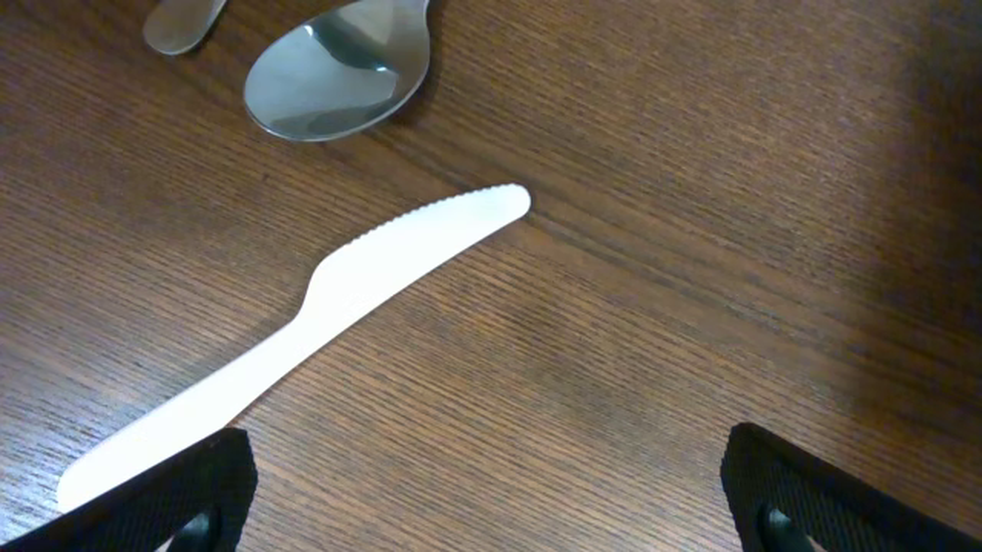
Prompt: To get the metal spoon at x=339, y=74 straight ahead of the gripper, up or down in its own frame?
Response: Move up.

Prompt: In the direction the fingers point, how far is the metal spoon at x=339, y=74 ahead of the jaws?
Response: 9.1 cm from the fingertips.

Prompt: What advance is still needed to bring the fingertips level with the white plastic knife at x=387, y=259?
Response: Approx. 7.6 cm.

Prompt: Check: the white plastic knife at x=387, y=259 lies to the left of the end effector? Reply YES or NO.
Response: YES

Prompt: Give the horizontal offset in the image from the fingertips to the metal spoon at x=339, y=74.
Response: I'd say 4.6 cm to the left.

